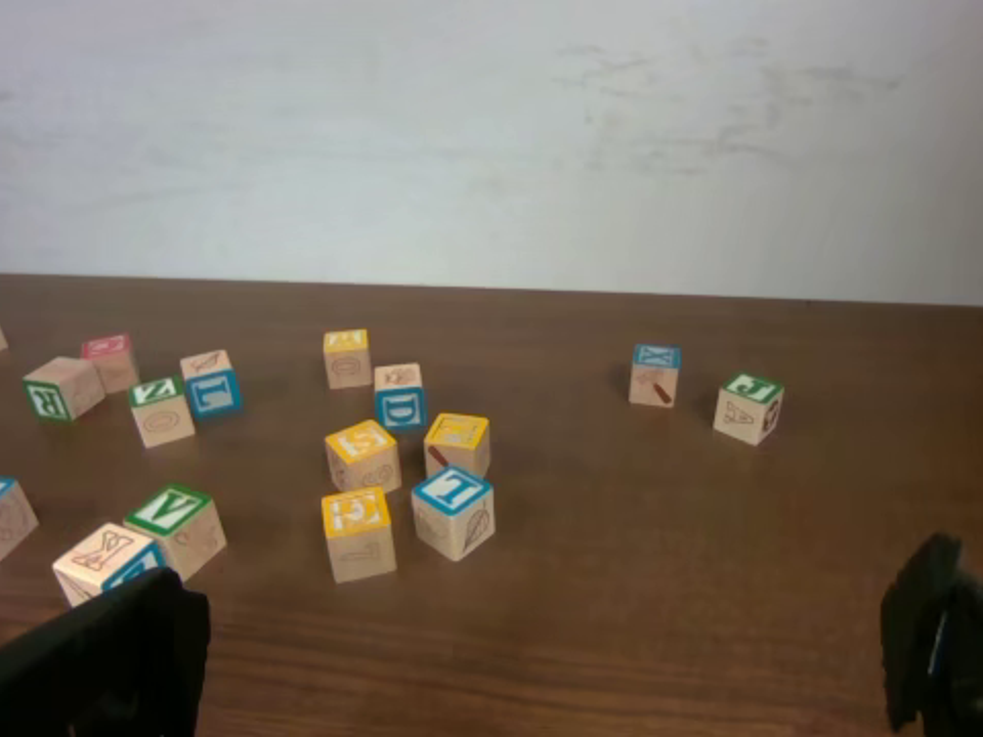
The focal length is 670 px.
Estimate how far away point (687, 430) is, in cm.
42.9
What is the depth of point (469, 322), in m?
0.569
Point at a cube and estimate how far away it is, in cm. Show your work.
Pixel: (357, 514)
Opposite edges: (351, 493), (366, 575)
Size in pixels = √((366 - 351)² + (575 - 493)²) = 83 px
Actual size ≈ 4.0 cm
Distance = focal length · actual size / size in pixels = 670 · 4.0 / 83 = 32.3 cm
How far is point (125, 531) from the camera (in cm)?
30.9
